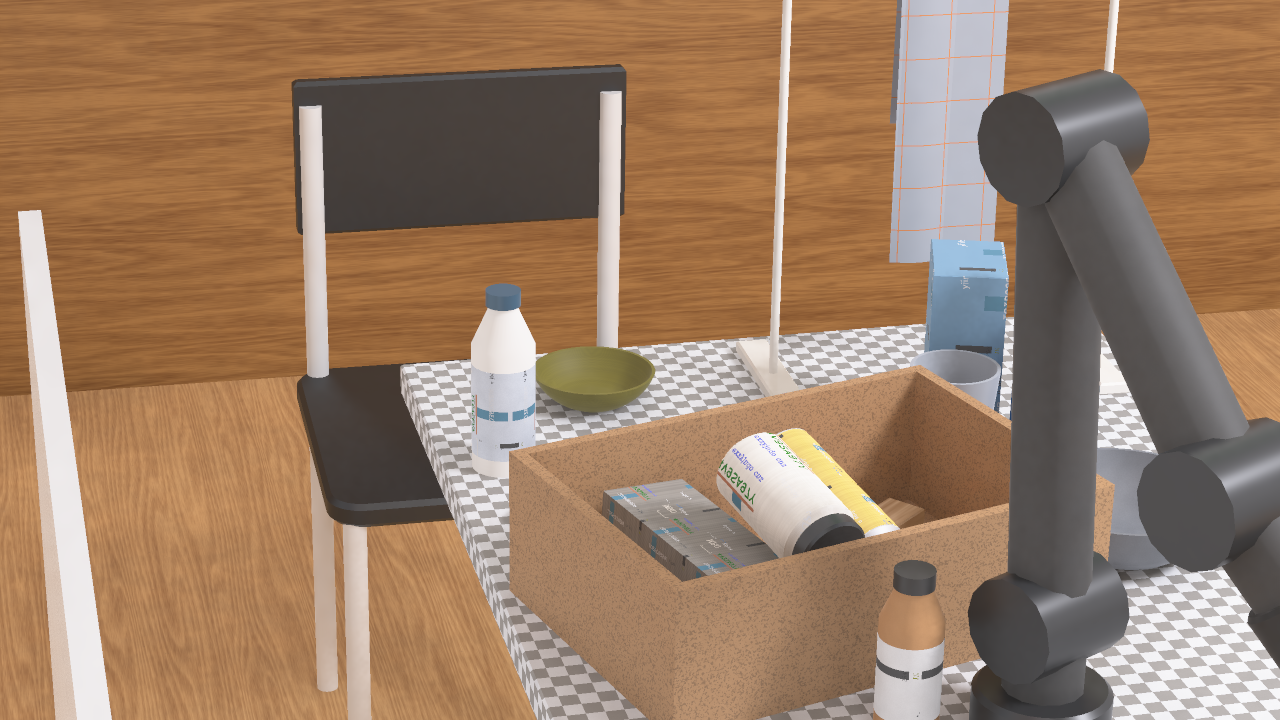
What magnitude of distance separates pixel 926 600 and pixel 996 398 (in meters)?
0.488

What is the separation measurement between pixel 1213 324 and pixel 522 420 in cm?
290.2

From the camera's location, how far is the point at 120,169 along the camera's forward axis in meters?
4.528

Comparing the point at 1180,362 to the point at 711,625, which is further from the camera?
the point at 711,625

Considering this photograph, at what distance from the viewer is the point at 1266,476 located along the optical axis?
5.551ft

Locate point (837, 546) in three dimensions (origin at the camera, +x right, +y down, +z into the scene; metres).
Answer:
(0.141, 0.134, 1.992)

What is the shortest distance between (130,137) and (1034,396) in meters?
2.875

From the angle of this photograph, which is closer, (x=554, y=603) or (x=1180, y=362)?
(x=1180, y=362)

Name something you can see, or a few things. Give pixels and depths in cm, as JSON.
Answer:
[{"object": "bottle", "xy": [910, 647], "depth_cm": 194.4}]

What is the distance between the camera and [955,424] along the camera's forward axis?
2.253 meters

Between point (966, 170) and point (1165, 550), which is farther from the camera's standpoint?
point (966, 170)

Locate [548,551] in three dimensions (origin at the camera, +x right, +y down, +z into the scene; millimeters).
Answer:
(-69, 145, 2101)

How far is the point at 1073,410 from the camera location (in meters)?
1.878

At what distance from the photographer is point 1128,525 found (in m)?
2.294

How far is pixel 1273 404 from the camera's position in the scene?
469.3 cm

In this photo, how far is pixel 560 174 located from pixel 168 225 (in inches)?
48.77

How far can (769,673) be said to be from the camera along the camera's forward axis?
1992 millimetres

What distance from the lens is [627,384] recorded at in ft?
8.325
